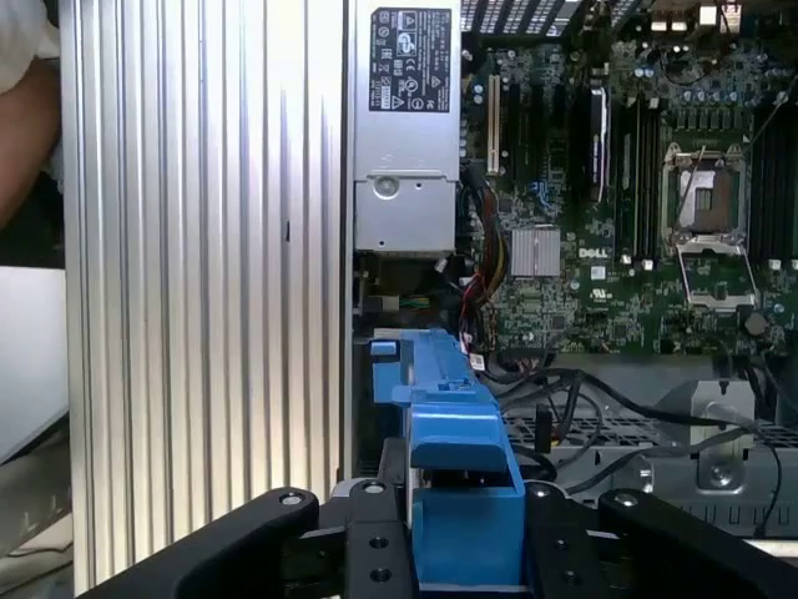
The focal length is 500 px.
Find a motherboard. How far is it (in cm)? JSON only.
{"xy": [646, 215], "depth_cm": 44.2}
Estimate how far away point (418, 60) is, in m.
0.30
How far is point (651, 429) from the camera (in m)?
0.43
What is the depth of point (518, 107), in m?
0.45
